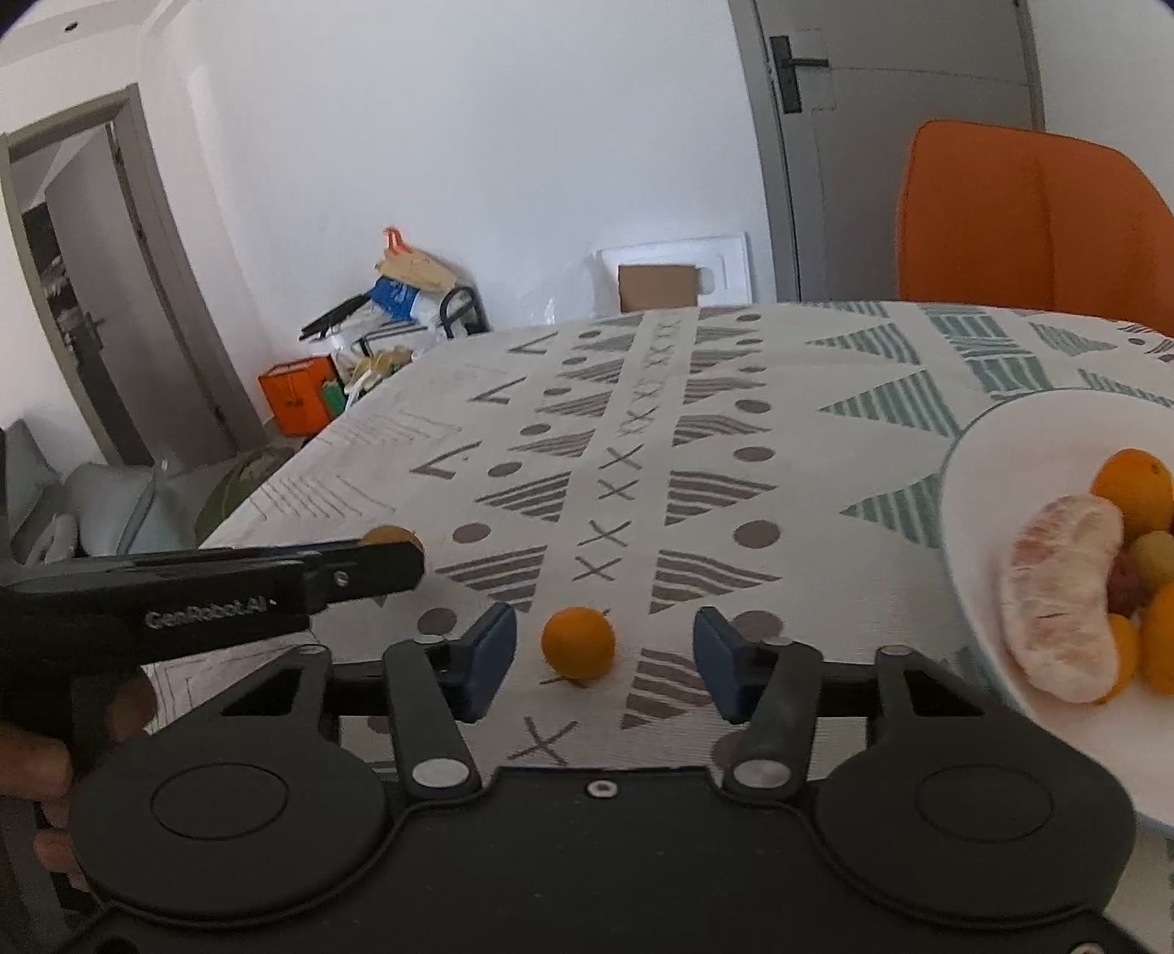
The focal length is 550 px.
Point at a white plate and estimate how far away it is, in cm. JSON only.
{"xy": [1037, 448], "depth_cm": 17.2}
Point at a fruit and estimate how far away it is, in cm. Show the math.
Position in the image: (577, 637)
Edge pixels: (541, 643), (615, 643)
Apparent size = 615 - 541 = 74 px
Real size ≈ 2.4 cm
Depth = focal length * real size / apparent size = 550 * 2.4 / 74 = 17.8 cm
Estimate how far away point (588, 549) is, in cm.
22.8
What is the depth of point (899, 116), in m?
1.07
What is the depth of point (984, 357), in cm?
27.7
